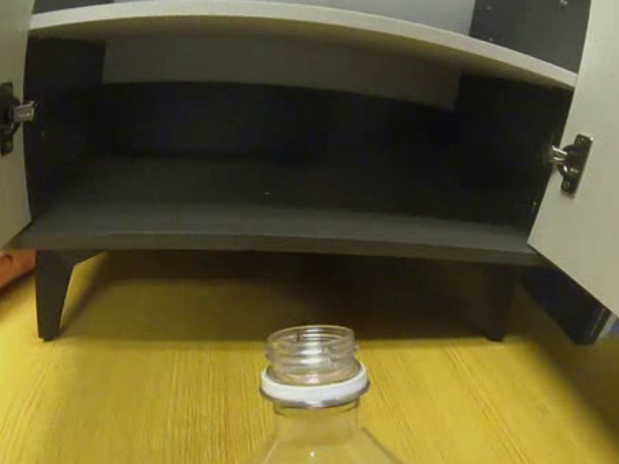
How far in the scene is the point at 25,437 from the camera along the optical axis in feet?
0.799

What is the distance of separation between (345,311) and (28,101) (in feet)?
1.224

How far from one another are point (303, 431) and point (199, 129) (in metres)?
0.517

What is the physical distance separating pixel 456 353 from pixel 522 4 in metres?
0.467

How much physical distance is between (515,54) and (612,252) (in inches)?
7.56

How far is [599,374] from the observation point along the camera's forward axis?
14.64 inches

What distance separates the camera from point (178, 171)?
0.461m

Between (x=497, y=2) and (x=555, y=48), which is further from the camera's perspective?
(x=497, y=2)

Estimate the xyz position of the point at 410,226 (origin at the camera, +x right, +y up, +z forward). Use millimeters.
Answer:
(86, 7, 370)

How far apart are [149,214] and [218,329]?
141 millimetres

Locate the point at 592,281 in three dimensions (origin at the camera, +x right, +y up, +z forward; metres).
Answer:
(0.221, -0.034, 0.291)

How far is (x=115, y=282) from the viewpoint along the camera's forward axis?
458 mm

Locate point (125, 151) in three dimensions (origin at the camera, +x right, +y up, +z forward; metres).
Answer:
(-0.242, 0.131, 0.541)

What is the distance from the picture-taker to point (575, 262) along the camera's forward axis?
1.023ft

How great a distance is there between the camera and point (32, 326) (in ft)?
1.210

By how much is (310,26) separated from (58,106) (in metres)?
0.237

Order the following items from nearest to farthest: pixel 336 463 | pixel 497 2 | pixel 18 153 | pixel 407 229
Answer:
pixel 336 463, pixel 18 153, pixel 407 229, pixel 497 2

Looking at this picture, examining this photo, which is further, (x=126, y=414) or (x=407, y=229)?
(x=407, y=229)

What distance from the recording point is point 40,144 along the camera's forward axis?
31.6 centimetres

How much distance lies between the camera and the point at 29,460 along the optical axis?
0.738 feet

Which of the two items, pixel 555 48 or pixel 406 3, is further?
pixel 406 3

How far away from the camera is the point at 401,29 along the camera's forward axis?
0.934ft

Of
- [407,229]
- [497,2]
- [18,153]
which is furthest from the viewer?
[497,2]
